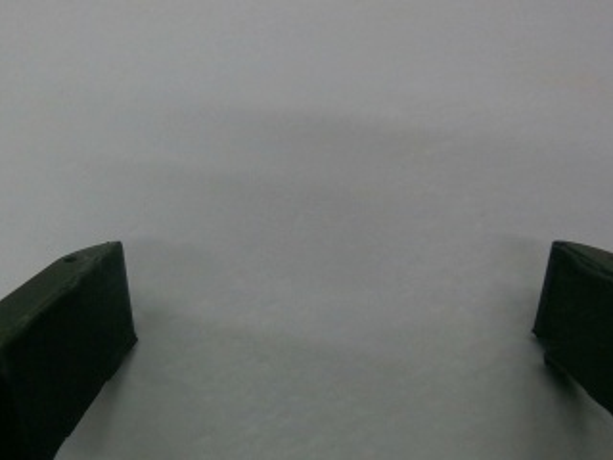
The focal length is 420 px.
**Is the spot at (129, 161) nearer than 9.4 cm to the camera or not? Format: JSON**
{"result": false}

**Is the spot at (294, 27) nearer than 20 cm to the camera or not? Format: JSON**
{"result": true}

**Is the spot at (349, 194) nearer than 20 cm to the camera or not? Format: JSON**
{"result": true}

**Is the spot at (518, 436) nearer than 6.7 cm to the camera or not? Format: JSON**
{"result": false}

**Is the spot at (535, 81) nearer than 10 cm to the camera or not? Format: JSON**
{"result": false}

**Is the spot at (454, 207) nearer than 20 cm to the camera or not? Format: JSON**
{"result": true}

